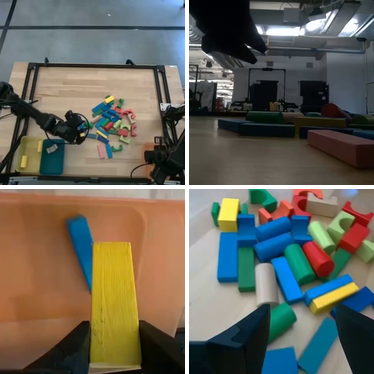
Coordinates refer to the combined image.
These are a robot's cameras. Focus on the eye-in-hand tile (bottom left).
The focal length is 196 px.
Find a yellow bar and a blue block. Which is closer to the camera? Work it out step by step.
Yellow bar: pixel (113, 303), depth ≈ 10.2 cm
Blue block: pixel (79, 246), depth ≈ 15.9 cm
Depths: 10.2 < 15.9
Closer: yellow bar
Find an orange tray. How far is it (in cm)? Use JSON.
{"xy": [13, 279], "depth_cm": 17.3}
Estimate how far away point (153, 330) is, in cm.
8.7
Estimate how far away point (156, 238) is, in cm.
18.0
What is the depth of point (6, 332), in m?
0.198
